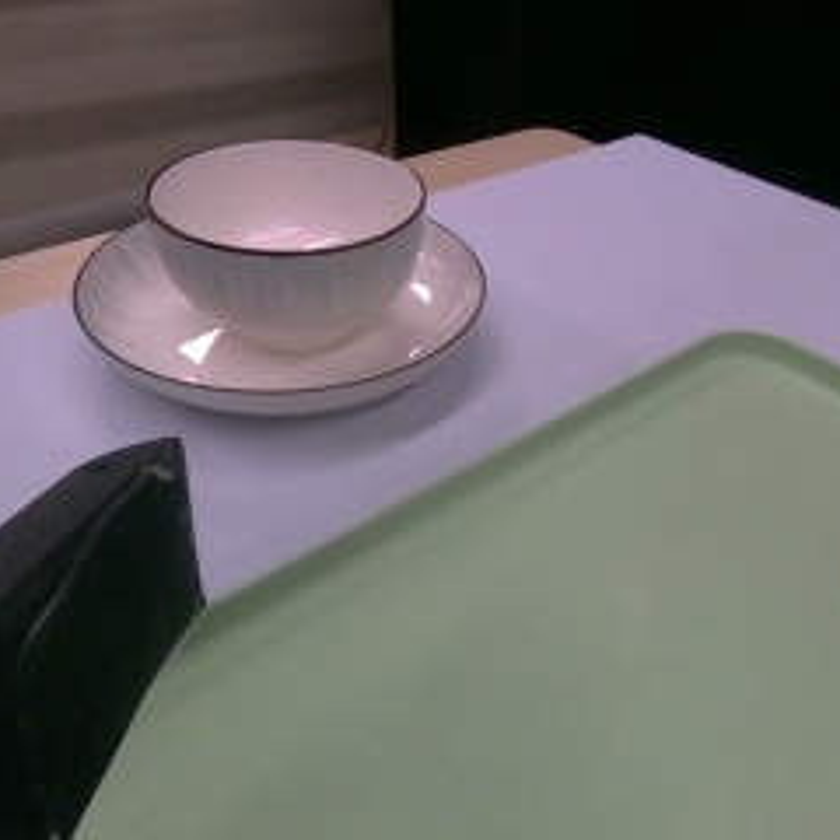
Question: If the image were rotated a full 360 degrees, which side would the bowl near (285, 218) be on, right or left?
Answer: left

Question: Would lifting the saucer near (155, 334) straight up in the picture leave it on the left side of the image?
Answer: yes

